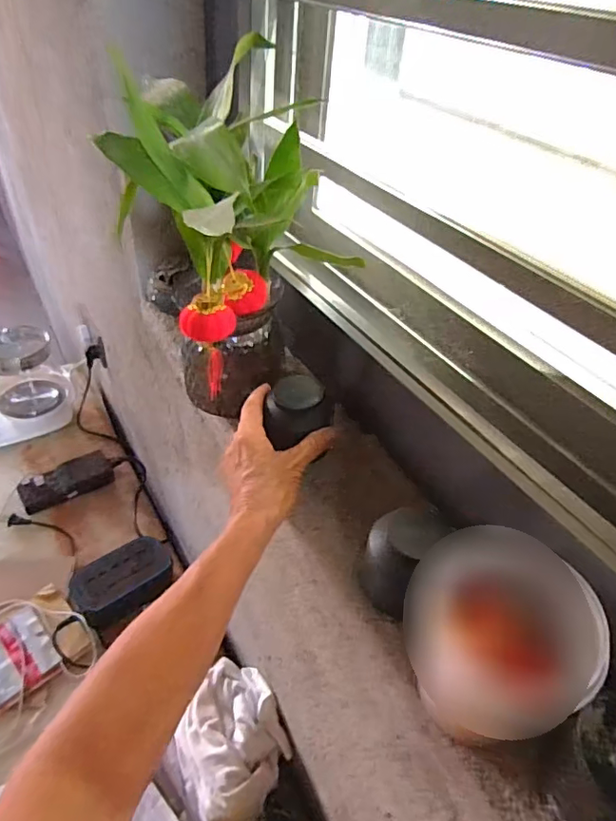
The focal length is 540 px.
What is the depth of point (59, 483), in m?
1.02
